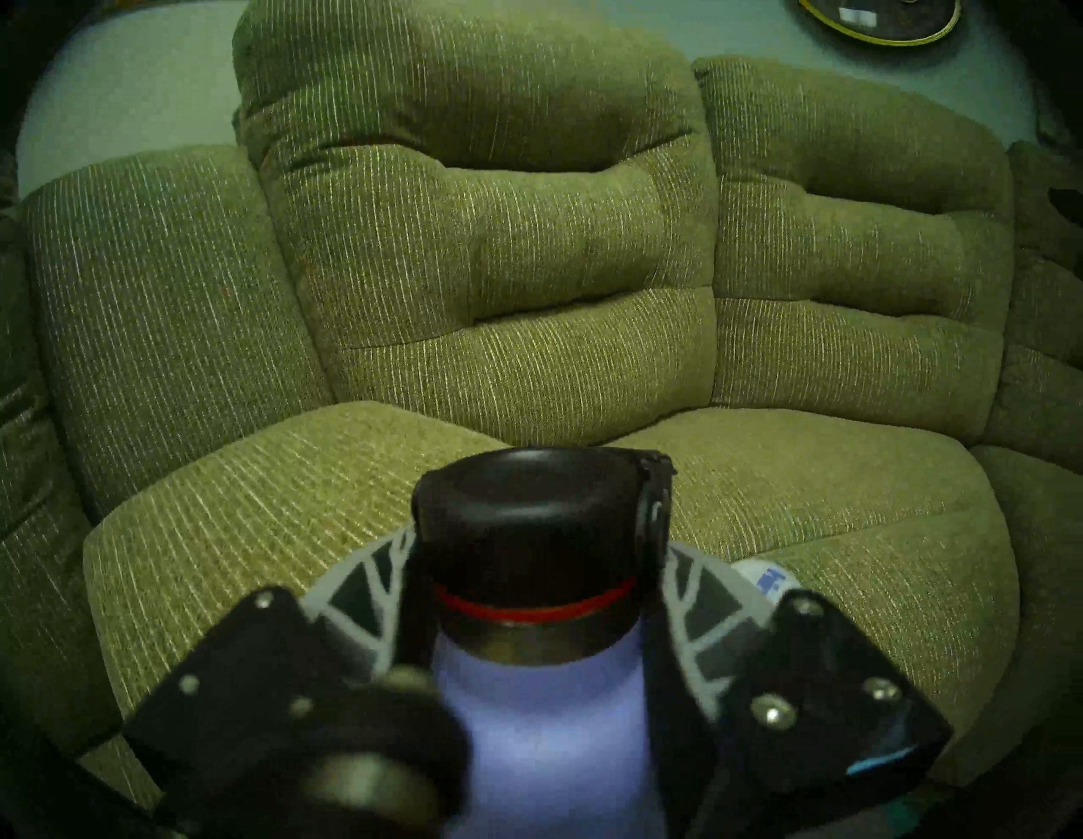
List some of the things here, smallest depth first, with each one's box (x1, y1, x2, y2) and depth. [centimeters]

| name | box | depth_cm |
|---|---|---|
| white plastic bottle | [731, 558, 802, 606] | 15.8 |
| green striped couch | [0, 0, 1083, 805] | 67.9 |

